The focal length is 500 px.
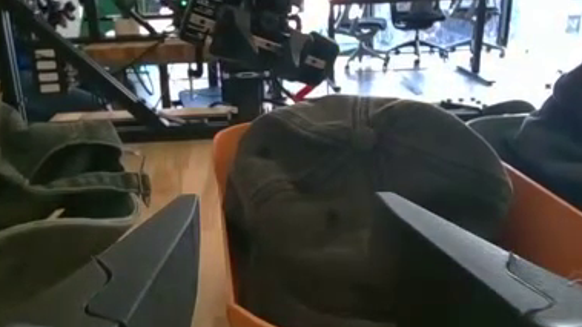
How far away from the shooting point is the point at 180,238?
8.2 centimetres

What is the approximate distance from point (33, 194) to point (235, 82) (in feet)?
1.523

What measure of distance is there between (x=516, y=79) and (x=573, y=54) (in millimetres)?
665

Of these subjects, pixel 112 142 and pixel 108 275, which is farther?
pixel 112 142

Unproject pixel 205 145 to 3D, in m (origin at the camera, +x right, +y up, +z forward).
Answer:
(-0.129, 0.028, 0.737)

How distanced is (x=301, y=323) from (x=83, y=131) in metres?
0.197

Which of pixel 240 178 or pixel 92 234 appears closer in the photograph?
pixel 92 234

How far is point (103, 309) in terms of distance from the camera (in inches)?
2.30

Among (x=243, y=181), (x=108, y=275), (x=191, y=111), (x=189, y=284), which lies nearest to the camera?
(x=108, y=275)

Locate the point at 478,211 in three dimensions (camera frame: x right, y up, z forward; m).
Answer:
(0.099, -0.025, 0.277)

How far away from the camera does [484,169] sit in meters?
0.283

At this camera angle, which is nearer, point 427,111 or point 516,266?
point 516,266

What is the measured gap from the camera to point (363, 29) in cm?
421.5

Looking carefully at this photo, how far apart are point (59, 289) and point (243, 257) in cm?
26.1

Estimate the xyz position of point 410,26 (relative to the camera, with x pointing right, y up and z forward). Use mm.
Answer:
(976, 1125, 4138)

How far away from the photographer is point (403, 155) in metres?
0.310

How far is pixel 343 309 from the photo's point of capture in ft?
0.903

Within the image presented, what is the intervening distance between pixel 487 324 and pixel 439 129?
24.5 cm

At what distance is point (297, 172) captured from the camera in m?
0.329

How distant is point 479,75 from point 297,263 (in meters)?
3.877

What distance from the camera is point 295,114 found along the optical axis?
1.151 feet

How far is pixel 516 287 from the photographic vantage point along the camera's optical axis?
0.227ft

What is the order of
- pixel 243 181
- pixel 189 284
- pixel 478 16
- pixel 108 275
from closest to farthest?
pixel 108 275
pixel 189 284
pixel 243 181
pixel 478 16
